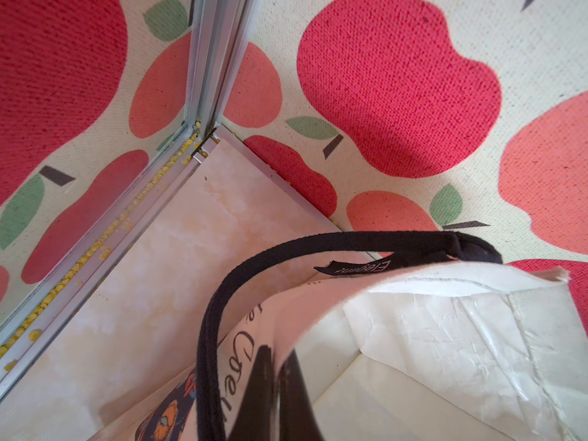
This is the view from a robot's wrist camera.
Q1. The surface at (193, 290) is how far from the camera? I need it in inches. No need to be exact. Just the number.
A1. 12

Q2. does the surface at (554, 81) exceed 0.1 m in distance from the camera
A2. Yes

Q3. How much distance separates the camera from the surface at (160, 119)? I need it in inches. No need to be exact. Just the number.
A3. 11

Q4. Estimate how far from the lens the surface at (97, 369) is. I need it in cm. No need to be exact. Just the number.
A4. 24

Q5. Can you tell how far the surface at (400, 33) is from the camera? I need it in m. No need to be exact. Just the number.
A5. 0.19

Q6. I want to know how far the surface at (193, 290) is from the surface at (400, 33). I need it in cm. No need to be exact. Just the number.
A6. 31

